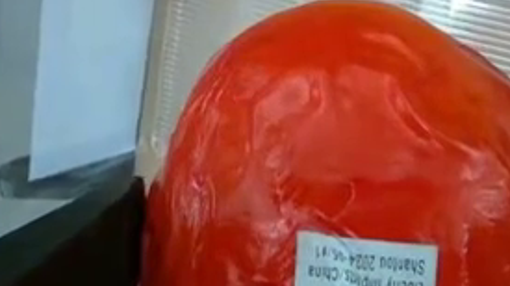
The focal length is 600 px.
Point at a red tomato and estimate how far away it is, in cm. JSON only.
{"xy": [360, 208], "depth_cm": 8.2}
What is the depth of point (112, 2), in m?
0.269
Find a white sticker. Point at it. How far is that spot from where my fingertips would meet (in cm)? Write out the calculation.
Where the fingertips would meet: at (356, 208), depth ≈ 11.0 cm
White sticker: at (366, 273), depth ≈ 8.1 cm
Forward = object depth - fingertip depth = 8.1 - 11.0 = -2.9 cm
Right of the fingertips ≈ -0.1 cm
Down from the fingertips ≈ 0.4 cm
Straight-line distance = sqrt(forward^2 + right^2 + down^2) = sqrt((-2.9)^2 + (-0.1)^2 + 0.4^2) = 2.9 cm
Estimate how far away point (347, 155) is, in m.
0.083
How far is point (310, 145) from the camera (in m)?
0.084
